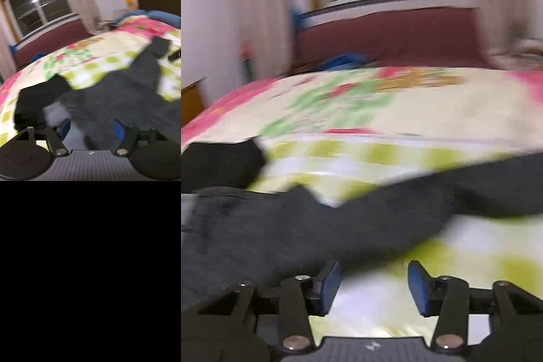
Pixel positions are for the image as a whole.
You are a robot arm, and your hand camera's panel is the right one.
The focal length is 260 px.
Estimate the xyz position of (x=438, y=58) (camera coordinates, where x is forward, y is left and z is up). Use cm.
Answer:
(175.8, -55.8, 92.8)

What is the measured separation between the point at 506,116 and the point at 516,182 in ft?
0.86

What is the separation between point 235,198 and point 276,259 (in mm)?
162

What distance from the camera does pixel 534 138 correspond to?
1.445 feet

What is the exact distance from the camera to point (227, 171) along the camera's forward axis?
18.24 inches

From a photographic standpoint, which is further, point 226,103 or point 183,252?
point 226,103

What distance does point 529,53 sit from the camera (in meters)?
1.39

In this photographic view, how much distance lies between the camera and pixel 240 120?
821 mm

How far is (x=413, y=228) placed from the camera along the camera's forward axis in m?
0.30

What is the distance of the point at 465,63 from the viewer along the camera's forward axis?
5.508 feet

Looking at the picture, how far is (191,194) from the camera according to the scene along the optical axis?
40.2 centimetres

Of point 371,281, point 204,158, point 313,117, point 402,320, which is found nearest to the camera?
point 402,320

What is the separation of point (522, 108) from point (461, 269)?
1.559 ft

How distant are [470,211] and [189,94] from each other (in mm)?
1772

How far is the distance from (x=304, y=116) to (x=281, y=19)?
1914mm

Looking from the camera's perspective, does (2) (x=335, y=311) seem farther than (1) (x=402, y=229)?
No

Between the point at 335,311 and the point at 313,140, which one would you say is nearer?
the point at 335,311

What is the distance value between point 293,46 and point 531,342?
256.6cm

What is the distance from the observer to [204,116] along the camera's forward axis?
1.06 m

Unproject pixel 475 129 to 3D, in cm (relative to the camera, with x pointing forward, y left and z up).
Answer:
(49.9, -23.2, 11.0)

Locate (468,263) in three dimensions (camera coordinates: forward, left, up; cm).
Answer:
(26.8, -12.0, -9.1)

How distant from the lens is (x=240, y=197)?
0.39 meters

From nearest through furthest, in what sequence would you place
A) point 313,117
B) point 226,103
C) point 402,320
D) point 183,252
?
point 402,320, point 183,252, point 313,117, point 226,103
